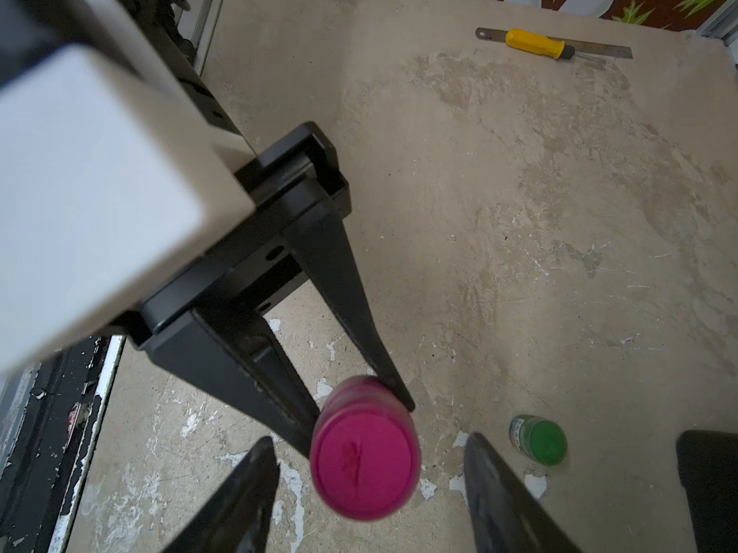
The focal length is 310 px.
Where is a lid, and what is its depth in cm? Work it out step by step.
Position in the image: (366, 462)
Edge pixels: (310, 448), (419, 448)
Apparent span = 419 - 310 = 109 px
True span: about 3.2 cm
Distance = focal length * true span / apparent span = 310 * 3.2 / 109 = 9.1 cm
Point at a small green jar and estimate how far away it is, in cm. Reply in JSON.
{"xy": [540, 439], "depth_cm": 25.6}
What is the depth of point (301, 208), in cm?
10.5
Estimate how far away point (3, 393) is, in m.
0.261
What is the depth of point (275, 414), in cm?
10.7
